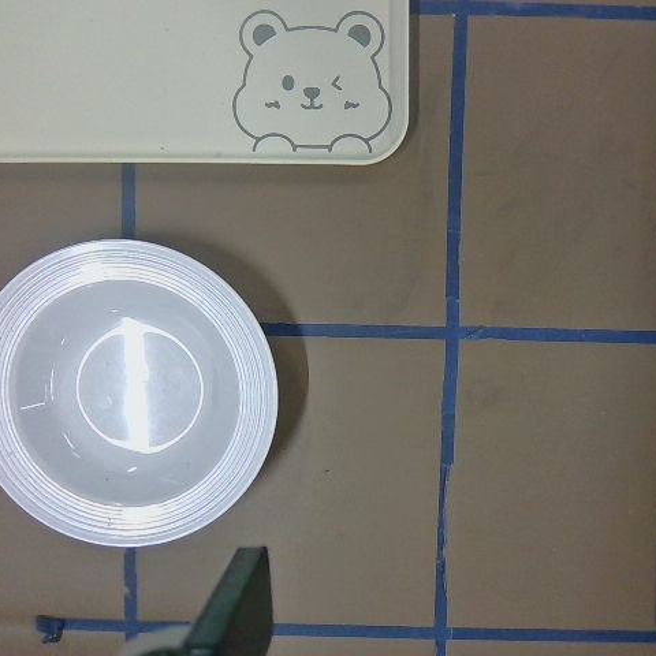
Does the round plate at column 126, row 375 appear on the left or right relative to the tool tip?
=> left
